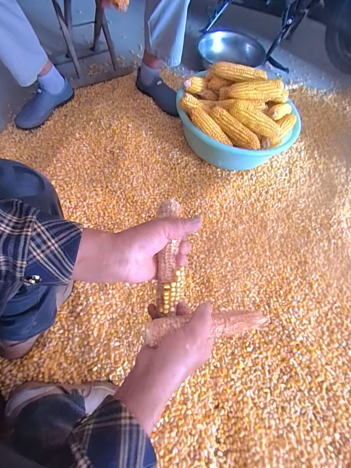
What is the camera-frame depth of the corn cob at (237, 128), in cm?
76.3
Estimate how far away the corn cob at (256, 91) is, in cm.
79.8
